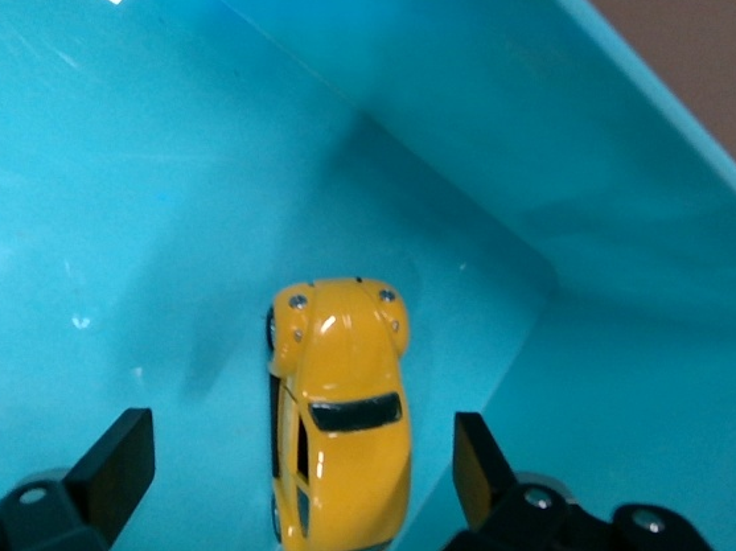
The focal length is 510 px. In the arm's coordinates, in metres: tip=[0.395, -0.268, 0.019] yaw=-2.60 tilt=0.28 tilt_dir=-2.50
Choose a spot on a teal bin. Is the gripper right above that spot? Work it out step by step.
Teal bin: at (185, 116)
Going straight down, the gripper lands at: (308, 423)
Error right in the picture ~ -0.035 m
Error up in the picture ~ 0.098 m
Picture right, in the arm's axes = (cos(yaw), sin(yaw)) = (cos(-2.60), sin(-2.60)) = (-0.857, -0.516)
Picture up, in the arm's axes = (-sin(yaw), cos(yaw)) = (0.516, -0.857)
Move = error right * picture right + error up * picture up = -0.035 * (-0.857, -0.516) + 0.098 * (0.516, -0.857) = (0.081, -0.066) m
Goal = tip + move = (0.395, -0.268) + (0.081, -0.066) = (0.476, -0.334) m
Distance to move = sqrt(0.081**2 + (-0.066)**2) = 0.104 m
Lined up (within 0.02 m)? 0.104 >= 0.02, so no
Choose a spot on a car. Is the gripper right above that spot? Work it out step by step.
Car: at (337, 333)
Going straight down, the gripper lands at: (308, 423)
Error right in the picture ~ 0.011 m
Error up in the picture ~ 0.027 m
Picture right, in the arm's axes = (cos(yaw), sin(yaw)) = (cos(-2.60), sin(-2.60)) = (-0.857, -0.516)
Picture up, in the arm's axes = (-sin(yaw), cos(yaw)) = (0.516, -0.857)
Move = error right * picture right + error up * picture up = 0.011 * (-0.857, -0.516) + 0.027 * (0.516, -0.857) = (0.005, -0.029) m
Goal = tip + move = (0.395, -0.268) + (0.005, -0.029) = (0.400, -0.297) m
Distance to move = sqrt(0.005**2 + (-0.029)**2) = 0.029 m
Lined up (within 0.02 m)? 0.029 >= 0.02, so no
